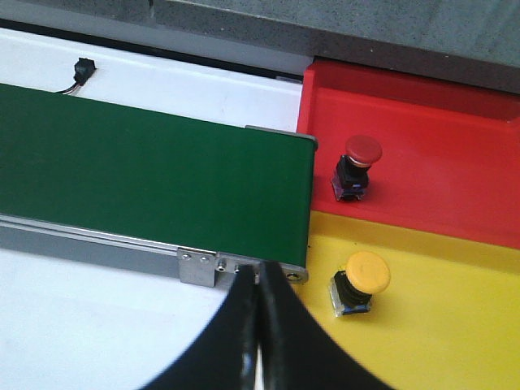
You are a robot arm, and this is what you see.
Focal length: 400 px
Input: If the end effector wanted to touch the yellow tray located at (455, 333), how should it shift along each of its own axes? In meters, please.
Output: 0.185 m right / 0.197 m down / 0.215 m forward
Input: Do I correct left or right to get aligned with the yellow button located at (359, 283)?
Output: Right
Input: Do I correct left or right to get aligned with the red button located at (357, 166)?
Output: Right
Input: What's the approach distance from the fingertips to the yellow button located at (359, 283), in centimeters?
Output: Roughly 18.3 cm
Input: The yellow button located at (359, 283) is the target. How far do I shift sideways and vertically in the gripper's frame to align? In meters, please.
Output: 0.079 m right / 0.119 m down
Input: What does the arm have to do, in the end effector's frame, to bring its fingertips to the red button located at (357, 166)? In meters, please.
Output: 0.099 m right / 0.057 m down / 0.300 m forward
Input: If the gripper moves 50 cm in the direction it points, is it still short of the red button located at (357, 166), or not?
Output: No
